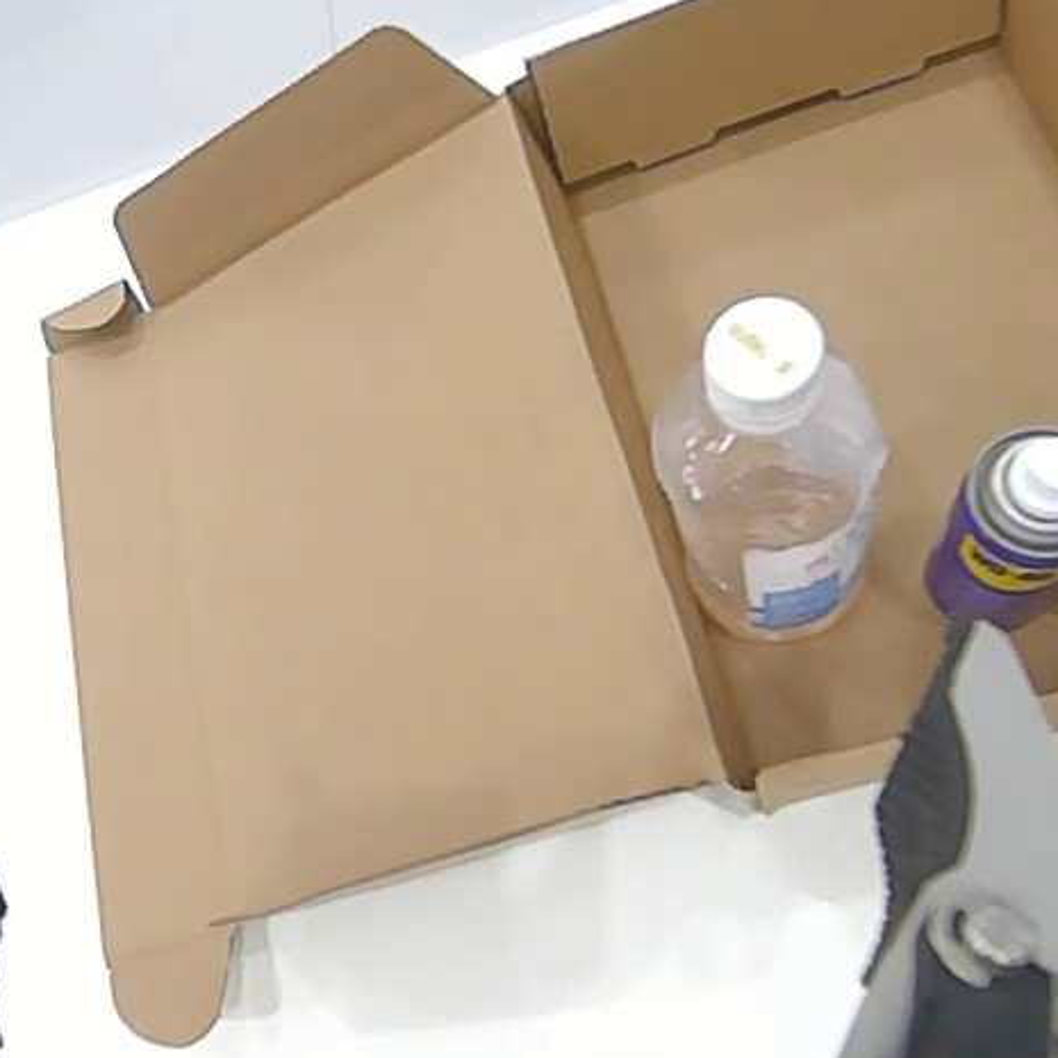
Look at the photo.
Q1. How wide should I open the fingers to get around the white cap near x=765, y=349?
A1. roughly 1.2 inches

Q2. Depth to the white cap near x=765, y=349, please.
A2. It's about 10.8 inches away.

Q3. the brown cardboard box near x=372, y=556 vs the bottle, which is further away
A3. The brown cardboard box is further.

